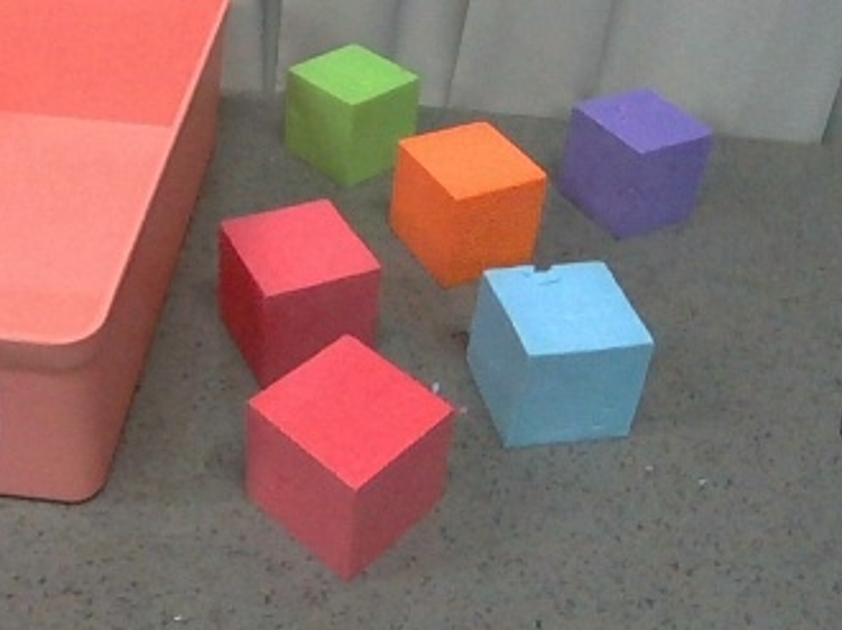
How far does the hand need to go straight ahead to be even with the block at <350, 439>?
To be level with the block at <350, 439>, the gripper must still advance 21.3 centimeters.
